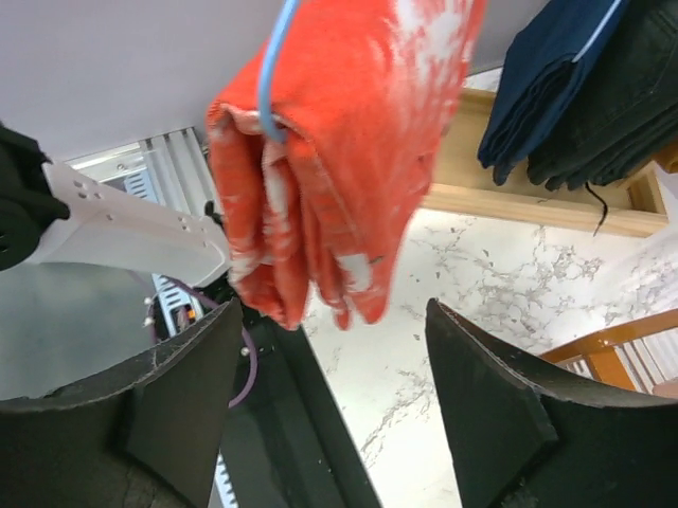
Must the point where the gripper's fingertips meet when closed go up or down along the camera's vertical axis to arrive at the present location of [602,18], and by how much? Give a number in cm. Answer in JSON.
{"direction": "up", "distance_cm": 24.5}

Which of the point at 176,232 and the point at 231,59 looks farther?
the point at 231,59

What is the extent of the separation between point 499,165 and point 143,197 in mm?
538

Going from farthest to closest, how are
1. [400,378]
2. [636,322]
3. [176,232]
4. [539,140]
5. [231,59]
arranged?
[231,59]
[400,378]
[539,140]
[176,232]
[636,322]

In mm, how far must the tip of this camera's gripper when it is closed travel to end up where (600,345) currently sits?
227

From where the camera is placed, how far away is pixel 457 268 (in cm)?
63.5

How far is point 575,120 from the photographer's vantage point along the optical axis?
51.4 cm

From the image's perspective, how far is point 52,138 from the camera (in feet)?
1.990

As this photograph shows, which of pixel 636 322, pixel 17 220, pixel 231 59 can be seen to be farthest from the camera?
pixel 231 59

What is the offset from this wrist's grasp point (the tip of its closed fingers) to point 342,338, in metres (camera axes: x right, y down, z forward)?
(0.010, 0.094, 0.423)

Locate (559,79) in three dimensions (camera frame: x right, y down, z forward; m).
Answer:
(0.226, -0.178, 0.416)

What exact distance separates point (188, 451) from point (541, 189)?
27.44 inches

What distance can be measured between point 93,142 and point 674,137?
78.1 cm

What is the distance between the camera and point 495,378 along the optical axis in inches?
3.25

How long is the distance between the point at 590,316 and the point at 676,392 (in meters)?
0.395

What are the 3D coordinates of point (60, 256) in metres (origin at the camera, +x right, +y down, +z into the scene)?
(-0.195, 0.001, 0.289)

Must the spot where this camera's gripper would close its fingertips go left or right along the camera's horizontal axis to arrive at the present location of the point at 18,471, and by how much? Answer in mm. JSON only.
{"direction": "left", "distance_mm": 36}

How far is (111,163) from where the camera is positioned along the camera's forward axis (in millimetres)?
660

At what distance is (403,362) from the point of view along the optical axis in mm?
565

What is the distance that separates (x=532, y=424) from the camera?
6.6cm

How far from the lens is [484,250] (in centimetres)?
65.3

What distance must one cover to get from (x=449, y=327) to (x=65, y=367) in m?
0.569

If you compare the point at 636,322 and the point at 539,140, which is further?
the point at 539,140

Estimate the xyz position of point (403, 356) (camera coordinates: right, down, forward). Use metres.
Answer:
(0.091, 0.139, 0.568)

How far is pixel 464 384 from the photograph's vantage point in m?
0.100

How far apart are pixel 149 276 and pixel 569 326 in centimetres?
61.5

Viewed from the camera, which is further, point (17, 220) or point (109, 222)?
point (109, 222)
